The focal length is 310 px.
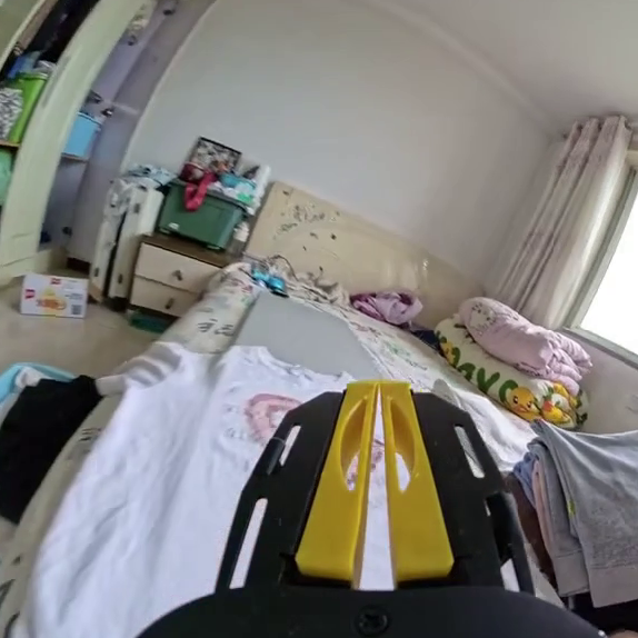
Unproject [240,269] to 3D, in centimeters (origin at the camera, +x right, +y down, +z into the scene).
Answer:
(-49.5, -31.7, 196.8)

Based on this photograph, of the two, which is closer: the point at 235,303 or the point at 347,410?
the point at 347,410

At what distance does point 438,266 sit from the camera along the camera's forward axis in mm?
2724

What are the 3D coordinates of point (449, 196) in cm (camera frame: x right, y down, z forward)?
(112.8, -115.7, 259.5)

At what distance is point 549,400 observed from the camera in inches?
50.28

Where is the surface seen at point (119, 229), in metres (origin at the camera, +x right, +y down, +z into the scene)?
(-1.288, -0.609, 1.804)

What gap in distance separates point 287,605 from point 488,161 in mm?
3340

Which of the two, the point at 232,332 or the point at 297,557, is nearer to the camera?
the point at 297,557

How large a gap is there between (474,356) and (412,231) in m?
1.36

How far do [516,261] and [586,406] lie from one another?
1433 millimetres

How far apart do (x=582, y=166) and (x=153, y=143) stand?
11.432 ft

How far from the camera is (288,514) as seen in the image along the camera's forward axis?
0.07 m

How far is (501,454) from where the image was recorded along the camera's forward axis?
0.68 metres

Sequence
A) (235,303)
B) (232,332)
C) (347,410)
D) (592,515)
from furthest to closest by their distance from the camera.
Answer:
(235,303) > (232,332) > (592,515) > (347,410)

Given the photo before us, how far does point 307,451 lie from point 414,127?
2.97 meters

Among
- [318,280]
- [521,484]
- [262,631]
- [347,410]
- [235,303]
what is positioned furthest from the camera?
[318,280]

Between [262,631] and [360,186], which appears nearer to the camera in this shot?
[262,631]

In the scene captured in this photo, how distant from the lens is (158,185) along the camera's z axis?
1.84 m

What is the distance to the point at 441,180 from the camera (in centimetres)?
254.5

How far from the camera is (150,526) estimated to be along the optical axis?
0.25 m

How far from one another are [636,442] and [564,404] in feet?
3.50

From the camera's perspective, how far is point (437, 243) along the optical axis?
271.0 centimetres

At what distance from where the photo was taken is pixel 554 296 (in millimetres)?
1927
